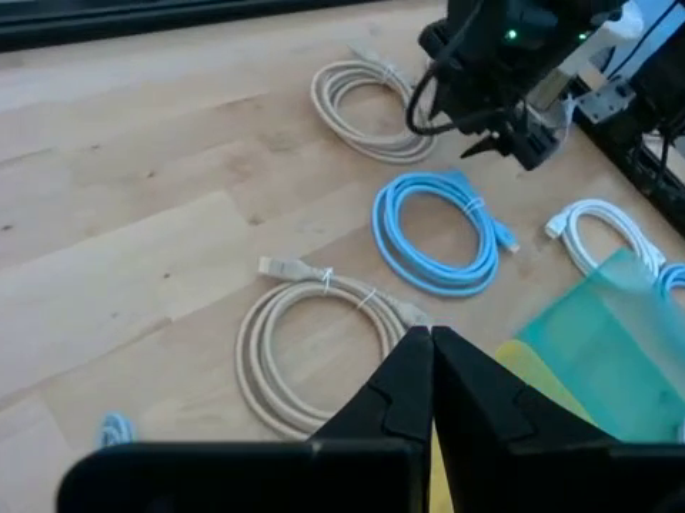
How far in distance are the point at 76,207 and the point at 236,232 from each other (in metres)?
0.124

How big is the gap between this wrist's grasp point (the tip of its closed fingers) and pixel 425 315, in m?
0.327

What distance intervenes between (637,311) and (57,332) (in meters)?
0.574

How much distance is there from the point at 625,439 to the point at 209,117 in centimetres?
52.4

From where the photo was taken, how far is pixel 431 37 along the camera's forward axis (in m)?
0.449

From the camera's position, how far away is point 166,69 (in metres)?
0.486

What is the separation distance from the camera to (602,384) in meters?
0.453

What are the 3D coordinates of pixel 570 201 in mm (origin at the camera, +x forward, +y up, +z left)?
(580, 72, -298)

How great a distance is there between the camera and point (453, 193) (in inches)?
19.92

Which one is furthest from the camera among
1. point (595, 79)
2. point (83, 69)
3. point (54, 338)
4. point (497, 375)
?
point (595, 79)

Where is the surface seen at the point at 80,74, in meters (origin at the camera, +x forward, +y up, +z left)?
(0.453, 0.170, 0.243)

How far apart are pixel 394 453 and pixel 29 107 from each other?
0.492 meters

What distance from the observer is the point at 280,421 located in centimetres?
35.2

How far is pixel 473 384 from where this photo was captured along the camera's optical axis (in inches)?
2.89

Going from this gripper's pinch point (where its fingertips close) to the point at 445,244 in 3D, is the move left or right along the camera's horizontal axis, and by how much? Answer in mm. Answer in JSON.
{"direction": "right", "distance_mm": 90}

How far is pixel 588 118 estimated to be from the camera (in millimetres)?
662

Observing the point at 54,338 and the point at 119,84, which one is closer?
the point at 54,338

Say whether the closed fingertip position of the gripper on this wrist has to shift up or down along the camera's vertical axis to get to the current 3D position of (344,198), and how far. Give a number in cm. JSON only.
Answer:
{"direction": "up", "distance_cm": 7.9}

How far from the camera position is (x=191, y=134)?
1.497ft

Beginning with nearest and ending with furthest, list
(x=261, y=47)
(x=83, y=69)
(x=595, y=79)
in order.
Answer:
(x=83, y=69), (x=261, y=47), (x=595, y=79)

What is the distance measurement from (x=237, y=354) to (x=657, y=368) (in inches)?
17.79

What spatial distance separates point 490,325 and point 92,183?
38.0 cm

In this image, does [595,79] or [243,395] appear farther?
[595,79]

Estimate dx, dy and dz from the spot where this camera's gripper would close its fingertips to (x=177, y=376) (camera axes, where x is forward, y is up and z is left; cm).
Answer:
(23.9, -6.8, 14.0)

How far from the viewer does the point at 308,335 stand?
39.1 centimetres

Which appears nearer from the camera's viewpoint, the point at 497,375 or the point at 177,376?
the point at 497,375

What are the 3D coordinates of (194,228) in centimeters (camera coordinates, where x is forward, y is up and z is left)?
(40.9, 2.4, 12.6)
